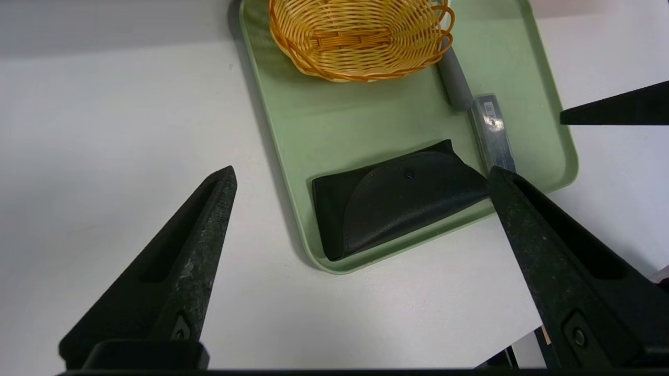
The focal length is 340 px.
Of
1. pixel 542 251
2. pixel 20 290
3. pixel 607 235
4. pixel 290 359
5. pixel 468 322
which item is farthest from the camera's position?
pixel 607 235

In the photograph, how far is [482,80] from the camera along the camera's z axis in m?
0.395

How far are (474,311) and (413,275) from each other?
83mm

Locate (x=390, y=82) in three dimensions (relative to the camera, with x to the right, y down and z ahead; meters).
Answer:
(0.061, -0.106, 0.346)

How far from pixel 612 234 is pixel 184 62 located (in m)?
0.548

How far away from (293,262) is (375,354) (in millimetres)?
114

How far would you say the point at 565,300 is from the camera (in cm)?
8.0

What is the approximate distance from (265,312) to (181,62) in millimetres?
217

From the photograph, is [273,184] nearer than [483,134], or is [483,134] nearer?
[273,184]

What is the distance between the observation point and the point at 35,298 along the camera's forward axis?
224 millimetres

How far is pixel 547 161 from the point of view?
41.6cm

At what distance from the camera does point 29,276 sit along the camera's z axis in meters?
0.224

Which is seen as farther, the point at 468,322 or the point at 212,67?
the point at 468,322

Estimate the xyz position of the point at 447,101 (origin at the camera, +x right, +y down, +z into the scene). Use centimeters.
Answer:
(12.7, -9.2, 37.0)

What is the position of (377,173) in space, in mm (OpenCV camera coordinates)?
(40, -10, 292)

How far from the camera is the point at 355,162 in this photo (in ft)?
1.046

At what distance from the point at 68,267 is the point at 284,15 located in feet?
0.806

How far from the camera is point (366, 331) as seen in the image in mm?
304

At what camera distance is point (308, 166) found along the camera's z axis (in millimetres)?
303

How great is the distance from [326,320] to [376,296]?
0.167 feet

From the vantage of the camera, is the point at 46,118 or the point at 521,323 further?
the point at 521,323

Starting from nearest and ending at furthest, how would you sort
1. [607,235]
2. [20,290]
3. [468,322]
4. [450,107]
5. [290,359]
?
1. [20,290]
2. [290,359]
3. [468,322]
4. [450,107]
5. [607,235]

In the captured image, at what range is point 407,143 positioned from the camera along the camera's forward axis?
0.343 m
